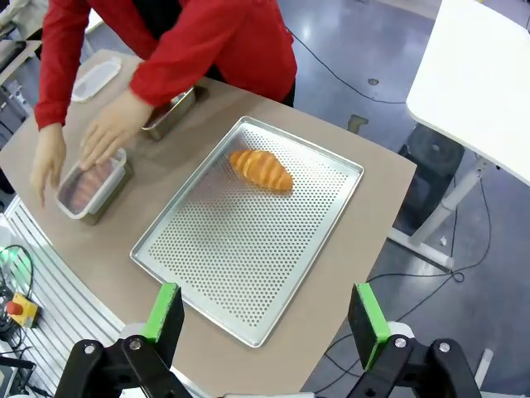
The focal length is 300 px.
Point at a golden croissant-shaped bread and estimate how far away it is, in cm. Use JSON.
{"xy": [261, 169], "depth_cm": 57.4}
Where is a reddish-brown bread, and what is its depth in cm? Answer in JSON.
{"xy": [85, 184], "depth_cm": 60.1}
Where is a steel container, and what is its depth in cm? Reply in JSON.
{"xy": [170, 112], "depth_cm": 65.5}
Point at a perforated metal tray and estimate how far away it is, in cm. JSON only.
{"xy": [240, 257], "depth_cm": 53.9}
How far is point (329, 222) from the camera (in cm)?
55.4
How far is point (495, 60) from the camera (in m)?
0.777
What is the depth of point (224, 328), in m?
0.472
